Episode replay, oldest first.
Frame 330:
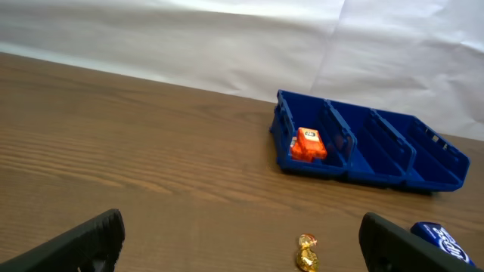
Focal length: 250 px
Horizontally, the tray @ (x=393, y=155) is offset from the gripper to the right.
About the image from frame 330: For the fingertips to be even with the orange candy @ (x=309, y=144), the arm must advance 0.29 m.
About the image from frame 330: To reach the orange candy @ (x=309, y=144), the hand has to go right.
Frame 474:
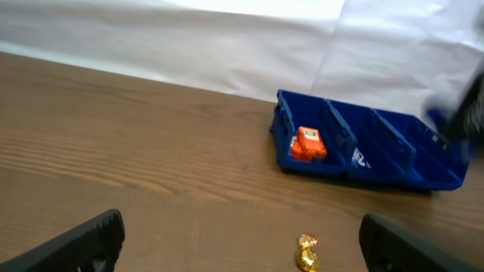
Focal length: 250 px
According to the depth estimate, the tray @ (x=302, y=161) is 0.38 m from the camera.
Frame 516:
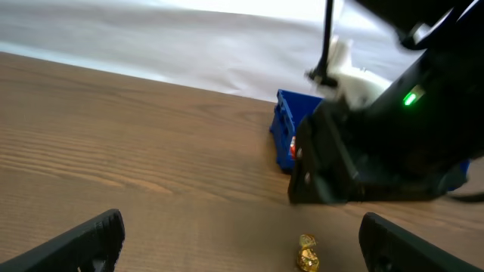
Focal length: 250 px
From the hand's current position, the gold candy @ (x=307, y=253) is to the right.
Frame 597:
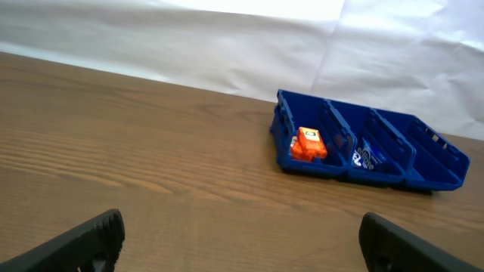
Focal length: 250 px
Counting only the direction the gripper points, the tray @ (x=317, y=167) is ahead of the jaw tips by 0.26 m.
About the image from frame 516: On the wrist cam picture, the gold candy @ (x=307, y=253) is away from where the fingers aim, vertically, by 0.16 m down.
